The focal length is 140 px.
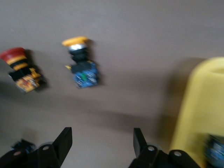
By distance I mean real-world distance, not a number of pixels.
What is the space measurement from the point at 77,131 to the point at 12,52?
7.19 inches

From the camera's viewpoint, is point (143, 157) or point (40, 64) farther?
point (40, 64)

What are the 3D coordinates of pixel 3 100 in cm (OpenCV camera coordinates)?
(-23.0, 3.3, 28.3)

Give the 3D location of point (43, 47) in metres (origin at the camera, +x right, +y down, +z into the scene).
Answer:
(-0.124, -0.066, 0.241)

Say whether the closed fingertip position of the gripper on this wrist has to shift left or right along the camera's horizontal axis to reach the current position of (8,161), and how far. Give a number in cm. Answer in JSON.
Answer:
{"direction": "left", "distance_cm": 6.3}

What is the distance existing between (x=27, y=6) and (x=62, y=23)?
6.6cm

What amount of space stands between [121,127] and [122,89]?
7.5 centimetres

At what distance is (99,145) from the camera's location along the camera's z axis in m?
0.27

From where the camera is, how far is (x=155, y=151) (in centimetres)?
10.7

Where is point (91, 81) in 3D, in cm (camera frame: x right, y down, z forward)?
(-3.4, -0.6, 21.5)

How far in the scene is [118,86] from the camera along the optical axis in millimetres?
238

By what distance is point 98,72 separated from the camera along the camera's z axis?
9.23 inches

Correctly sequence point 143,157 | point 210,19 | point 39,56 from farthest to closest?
point 39,56 → point 210,19 → point 143,157

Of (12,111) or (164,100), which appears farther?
(12,111)

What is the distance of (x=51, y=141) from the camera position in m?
0.28

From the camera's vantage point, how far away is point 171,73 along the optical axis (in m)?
0.22

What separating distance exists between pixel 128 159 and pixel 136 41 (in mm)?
226

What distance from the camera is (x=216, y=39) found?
0.20 meters

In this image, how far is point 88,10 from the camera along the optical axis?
8.45 inches

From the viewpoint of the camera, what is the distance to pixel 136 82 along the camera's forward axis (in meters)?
0.23

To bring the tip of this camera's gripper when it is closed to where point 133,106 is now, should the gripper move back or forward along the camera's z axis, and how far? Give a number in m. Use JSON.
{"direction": "forward", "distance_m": 0.078}

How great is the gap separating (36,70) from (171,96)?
0.807ft

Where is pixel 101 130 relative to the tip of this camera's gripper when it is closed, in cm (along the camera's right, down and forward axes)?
(-1.0, 3.0, 9.9)

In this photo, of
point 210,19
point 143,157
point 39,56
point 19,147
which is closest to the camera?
point 143,157

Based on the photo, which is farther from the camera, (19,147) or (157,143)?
(19,147)

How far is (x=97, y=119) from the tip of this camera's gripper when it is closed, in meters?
0.10

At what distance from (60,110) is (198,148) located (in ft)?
0.87
